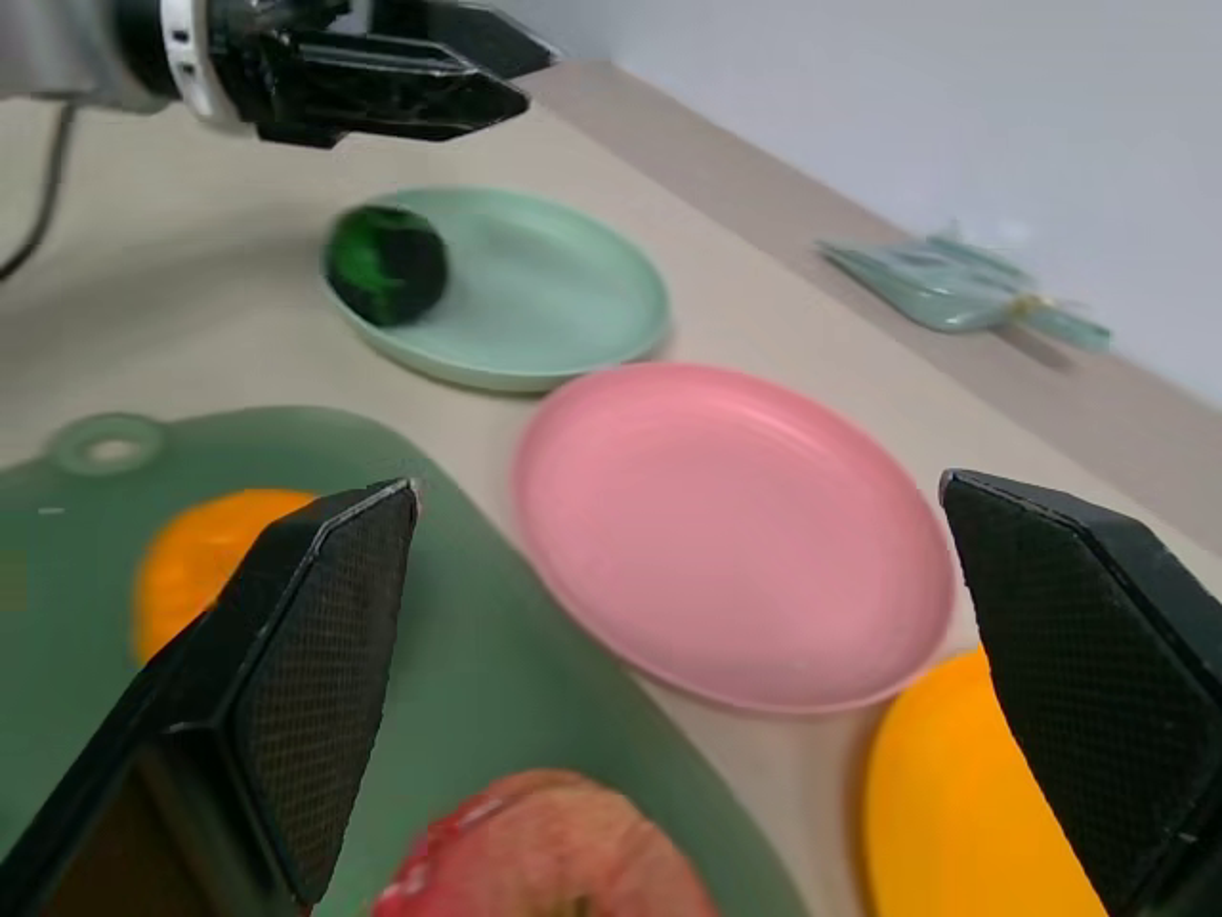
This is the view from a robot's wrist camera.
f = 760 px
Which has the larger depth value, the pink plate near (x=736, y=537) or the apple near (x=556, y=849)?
the pink plate
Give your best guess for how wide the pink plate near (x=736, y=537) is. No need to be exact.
20 cm
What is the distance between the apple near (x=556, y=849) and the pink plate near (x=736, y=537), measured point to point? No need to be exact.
19 cm
